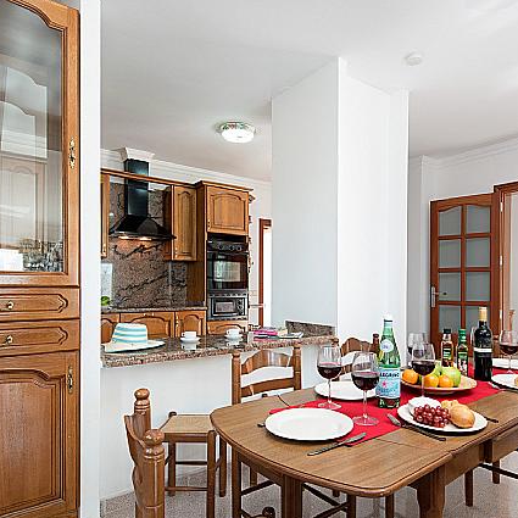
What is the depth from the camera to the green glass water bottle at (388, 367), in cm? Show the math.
Edges: (388, 316), (388, 408)
True span across the line of sight ≈ 32.4 cm
Apparent span = 408 − 316 = 92 px
Focal length ≈ 470 px
Distance = focal length × true span / apparent span = 470 × 32.4 / 92 = 165.5 cm
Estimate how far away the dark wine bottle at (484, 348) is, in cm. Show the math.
Edges: (482, 306), (482, 381)
True span across the line of sight ≈ 32.8 cm
Apparent span = 381 − 306 = 75 px
Distance = focal length × true span / apparent span = 470 × 32.8 / 75 = 205.5 cm
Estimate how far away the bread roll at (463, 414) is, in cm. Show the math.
Edges: (449, 415), (475, 415)
True span across the line of sight ≈ 7.8 cm
Apparent span = 475 − 449 = 26 px
Distance = focal length × true span / apparent span = 470 × 7.8 / 26 = 141.0 cm
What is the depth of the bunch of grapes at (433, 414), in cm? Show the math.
Edges: (411, 413), (450, 418)
True span across the line of sight ≈ 11.8 cm
Apparent span = √((450 − 411)² + (418 − 413)²) = 39 px
Distance = focal length × true span / apparent span = 470 × 11.8 / 39 = 142.2 cm
